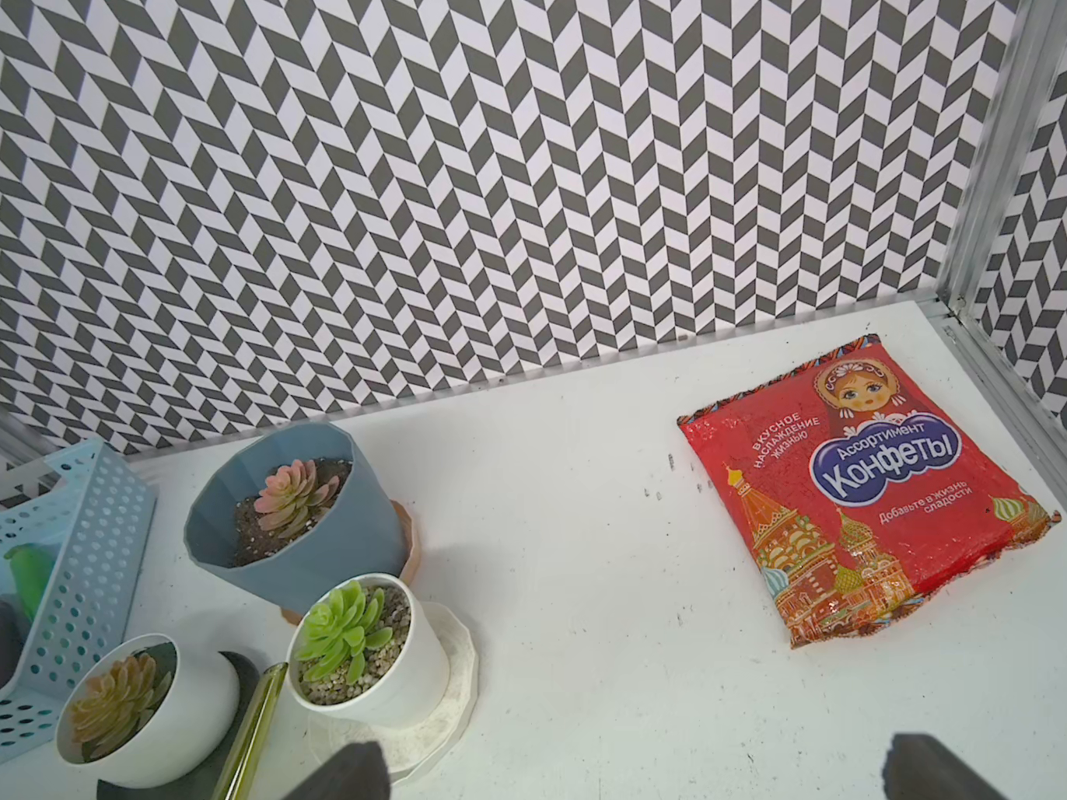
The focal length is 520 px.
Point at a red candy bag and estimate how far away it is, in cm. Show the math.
Pixel: (869, 503)
Edge pixels: (812, 361), (932, 593)
Size in the image = sqrt((932 - 812)**2 + (593 - 361)**2) = 261 px
True size ~ 21.7 cm
Distance from the camera = focal length * true size / size in the image = 520 * 21.7 / 261 = 43.2 cm
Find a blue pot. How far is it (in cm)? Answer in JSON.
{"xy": [355, 542], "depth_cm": 42.9}
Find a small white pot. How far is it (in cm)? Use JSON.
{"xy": [189, 723], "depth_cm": 40.4}
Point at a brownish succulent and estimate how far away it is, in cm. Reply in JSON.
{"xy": [293, 503], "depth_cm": 42.5}
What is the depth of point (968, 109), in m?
0.50
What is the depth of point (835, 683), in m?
0.38
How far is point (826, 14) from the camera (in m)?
0.44
